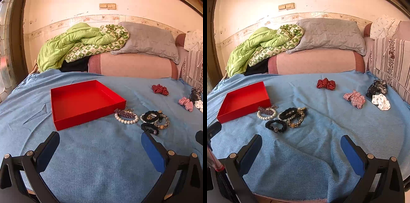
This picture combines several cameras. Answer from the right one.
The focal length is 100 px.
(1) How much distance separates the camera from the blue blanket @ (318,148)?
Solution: 19.4 cm
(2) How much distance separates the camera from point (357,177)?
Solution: 11.8 cm
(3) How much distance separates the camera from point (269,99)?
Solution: 33.2 cm
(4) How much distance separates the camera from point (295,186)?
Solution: 12.4 cm
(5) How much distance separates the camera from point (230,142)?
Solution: 19.1 cm
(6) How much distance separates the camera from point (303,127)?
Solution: 25.2 cm
